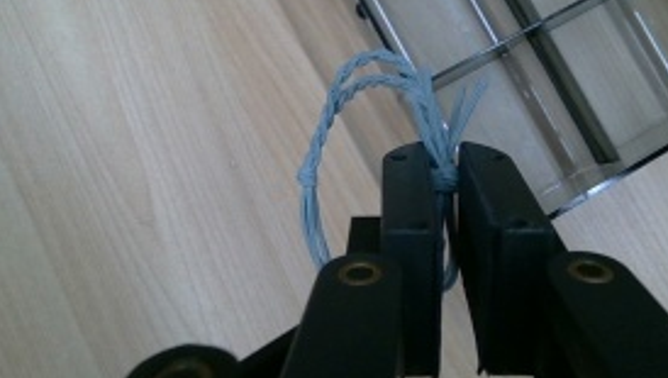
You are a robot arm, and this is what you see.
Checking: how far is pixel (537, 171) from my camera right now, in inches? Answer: 8 inches
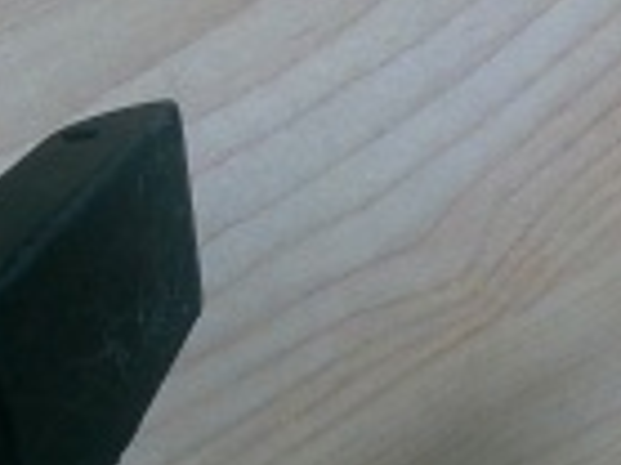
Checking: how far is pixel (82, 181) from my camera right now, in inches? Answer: 3 inches
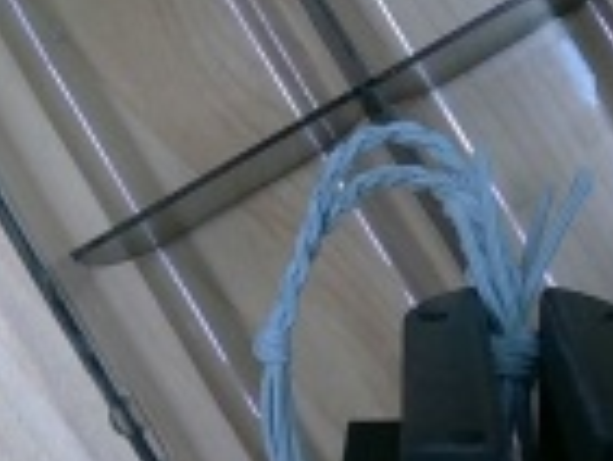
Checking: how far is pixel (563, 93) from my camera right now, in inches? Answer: 7 inches
